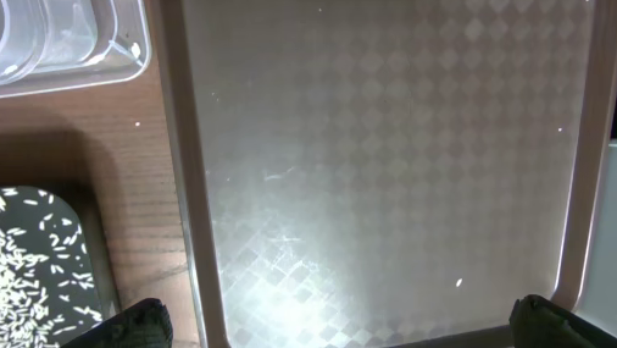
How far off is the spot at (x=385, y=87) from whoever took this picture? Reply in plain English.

The distance between the lens and the spot at (x=385, y=87) is 10.0 in.

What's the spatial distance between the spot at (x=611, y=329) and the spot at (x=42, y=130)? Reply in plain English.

The direct distance between the spot at (x=611, y=329) and the spot at (x=42, y=130) works out to 16.4 in.

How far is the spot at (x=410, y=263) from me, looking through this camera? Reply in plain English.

In camera coordinates, the spot at (x=410, y=263) has a depth of 11.5 in.

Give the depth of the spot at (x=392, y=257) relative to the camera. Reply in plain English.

The depth at the spot at (x=392, y=257) is 11.3 in.

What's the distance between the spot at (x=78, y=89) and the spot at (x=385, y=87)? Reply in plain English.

The actual distance between the spot at (x=78, y=89) and the spot at (x=385, y=87) is close to 7.1 in.

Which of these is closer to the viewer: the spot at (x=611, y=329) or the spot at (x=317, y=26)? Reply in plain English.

Of the two, the spot at (x=611, y=329) and the spot at (x=317, y=26), the one nearest the camera is the spot at (x=317, y=26).

